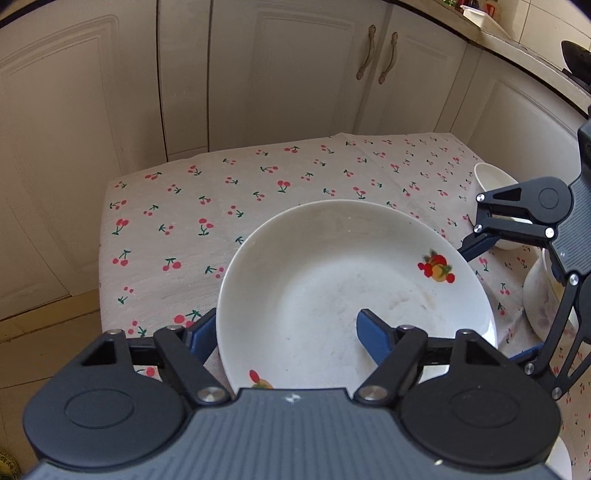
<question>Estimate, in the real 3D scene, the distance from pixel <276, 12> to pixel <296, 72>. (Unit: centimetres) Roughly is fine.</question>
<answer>around 14 centimetres</answer>
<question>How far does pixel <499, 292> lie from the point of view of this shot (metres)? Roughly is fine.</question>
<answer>around 0.21 metres</answer>
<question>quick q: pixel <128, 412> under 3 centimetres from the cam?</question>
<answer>no</answer>
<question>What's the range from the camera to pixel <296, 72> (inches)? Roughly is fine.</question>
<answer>around 18 inches</answer>
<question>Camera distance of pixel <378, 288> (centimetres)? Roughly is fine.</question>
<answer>around 19 centimetres</answer>
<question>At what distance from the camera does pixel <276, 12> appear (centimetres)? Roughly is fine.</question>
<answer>around 34 centimetres</answer>
